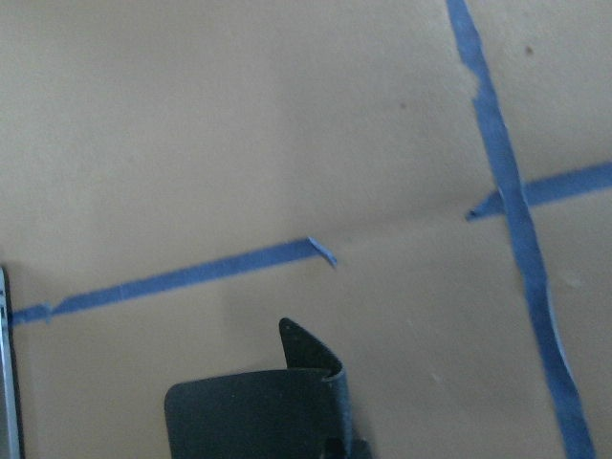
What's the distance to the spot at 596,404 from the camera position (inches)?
About 6.4 in.
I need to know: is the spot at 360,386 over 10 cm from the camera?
yes
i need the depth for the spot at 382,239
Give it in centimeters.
Roughly 20.0 cm from the viewpoint.
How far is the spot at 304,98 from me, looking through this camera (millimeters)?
I'd estimate 223 mm.
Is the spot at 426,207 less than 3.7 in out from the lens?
no
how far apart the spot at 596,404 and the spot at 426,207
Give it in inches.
Straight line: 3.8 in.
